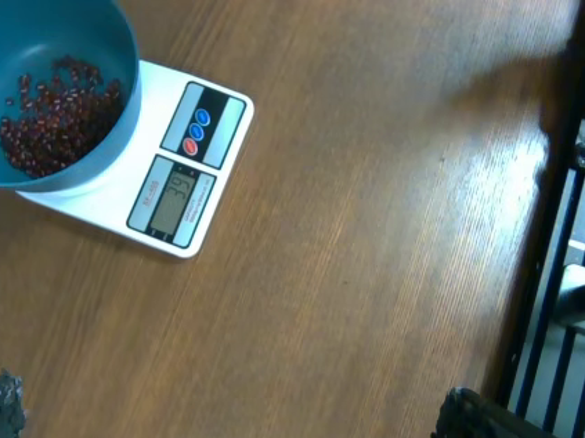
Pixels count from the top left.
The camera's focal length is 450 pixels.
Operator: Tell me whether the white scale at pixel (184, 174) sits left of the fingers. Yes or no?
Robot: Yes
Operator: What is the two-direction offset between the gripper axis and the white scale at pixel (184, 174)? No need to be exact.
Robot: Move 4 cm to the left and 4 cm down.
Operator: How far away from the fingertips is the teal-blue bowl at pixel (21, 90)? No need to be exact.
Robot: Something like 38 cm.
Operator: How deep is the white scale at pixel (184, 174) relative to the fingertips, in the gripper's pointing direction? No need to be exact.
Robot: 30 cm ahead.
